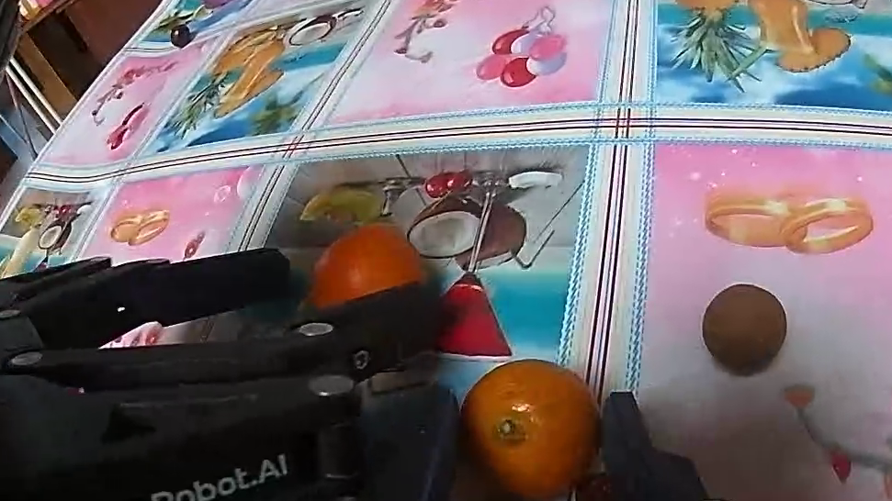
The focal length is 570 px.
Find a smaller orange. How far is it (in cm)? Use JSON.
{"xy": [528, 417], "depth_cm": 11.4}
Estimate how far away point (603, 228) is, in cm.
17.3
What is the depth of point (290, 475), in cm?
7.9
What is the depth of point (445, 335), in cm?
16.3
